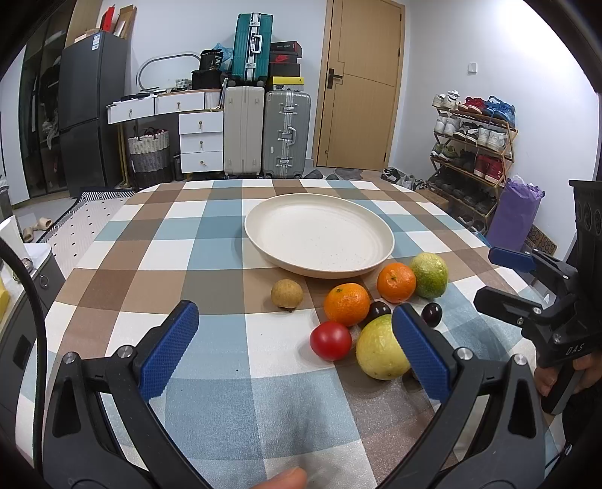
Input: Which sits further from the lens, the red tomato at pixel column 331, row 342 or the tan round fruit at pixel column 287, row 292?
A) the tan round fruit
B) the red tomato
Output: A
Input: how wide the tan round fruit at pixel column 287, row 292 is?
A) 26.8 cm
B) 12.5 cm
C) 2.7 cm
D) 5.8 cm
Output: C
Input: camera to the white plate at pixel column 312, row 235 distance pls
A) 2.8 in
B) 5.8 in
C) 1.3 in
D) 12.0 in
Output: D
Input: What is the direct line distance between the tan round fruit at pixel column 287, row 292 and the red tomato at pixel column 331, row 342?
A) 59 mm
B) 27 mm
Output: A
